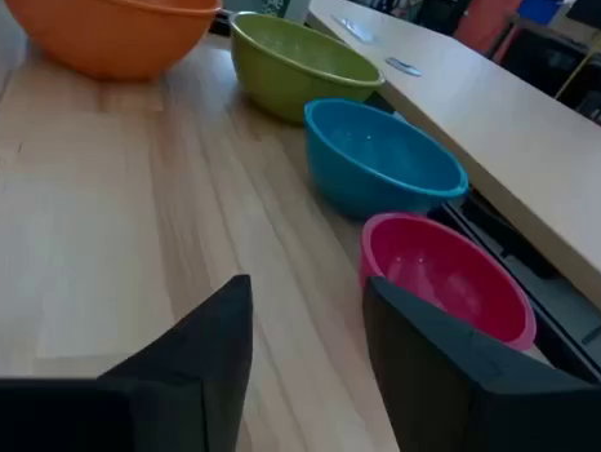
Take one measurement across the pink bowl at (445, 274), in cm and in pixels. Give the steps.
Real span ≈ 11.2 cm
Edges: (360, 238), (531, 307)
Span in the image = √((531 - 360)² + (307 - 238)²) = 184 px
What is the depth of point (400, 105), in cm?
60.4
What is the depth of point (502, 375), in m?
0.060
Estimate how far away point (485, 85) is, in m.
0.861
